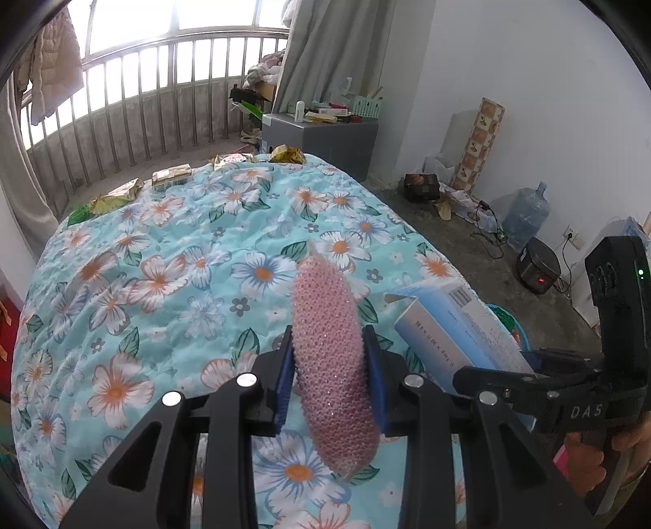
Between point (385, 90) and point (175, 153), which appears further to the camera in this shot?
point (175, 153)

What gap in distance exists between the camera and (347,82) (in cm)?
109.0

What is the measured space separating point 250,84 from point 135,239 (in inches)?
67.20

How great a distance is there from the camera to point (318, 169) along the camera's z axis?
1.385 feet

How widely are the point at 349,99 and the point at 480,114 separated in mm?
844

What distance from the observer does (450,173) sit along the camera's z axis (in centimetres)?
148.4

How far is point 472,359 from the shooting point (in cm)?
13.8

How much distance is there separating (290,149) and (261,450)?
473mm

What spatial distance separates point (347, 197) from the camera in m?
0.360

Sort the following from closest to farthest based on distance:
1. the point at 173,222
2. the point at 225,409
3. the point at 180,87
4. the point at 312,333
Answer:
the point at 225,409
the point at 312,333
the point at 173,222
the point at 180,87

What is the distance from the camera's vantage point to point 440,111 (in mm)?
1287

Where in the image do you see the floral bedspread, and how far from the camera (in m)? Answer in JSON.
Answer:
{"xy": [162, 265], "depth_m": 0.229}

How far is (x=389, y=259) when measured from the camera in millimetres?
278

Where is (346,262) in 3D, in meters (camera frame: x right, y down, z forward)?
(0.023, -0.012, 0.262)

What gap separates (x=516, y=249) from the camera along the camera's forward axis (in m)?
1.270

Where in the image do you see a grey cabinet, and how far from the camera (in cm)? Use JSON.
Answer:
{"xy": [325, 138], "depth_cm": 106.5}

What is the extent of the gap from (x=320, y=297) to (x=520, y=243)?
1.716 metres

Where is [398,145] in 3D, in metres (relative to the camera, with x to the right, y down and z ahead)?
(0.438, -0.771, 1.321)

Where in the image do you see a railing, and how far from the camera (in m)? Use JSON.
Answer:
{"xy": [142, 101], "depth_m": 1.204}

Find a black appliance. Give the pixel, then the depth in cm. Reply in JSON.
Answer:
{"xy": [536, 272], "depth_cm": 95.9}

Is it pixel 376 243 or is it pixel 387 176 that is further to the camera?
pixel 387 176

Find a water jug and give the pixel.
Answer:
(527, 215)
